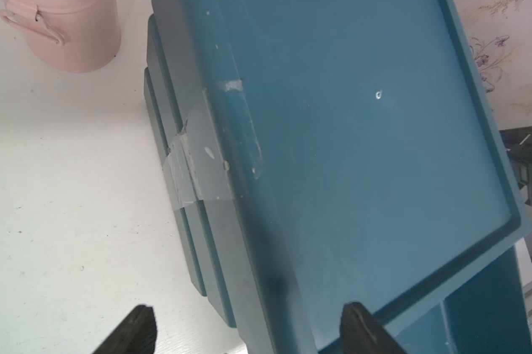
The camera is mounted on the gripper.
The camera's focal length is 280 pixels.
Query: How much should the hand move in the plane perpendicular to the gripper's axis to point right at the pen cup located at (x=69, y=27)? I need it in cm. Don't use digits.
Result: left by fifteen centimetres, up by seven centimetres
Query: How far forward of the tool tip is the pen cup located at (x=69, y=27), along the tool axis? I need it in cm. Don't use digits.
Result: nineteen centimetres
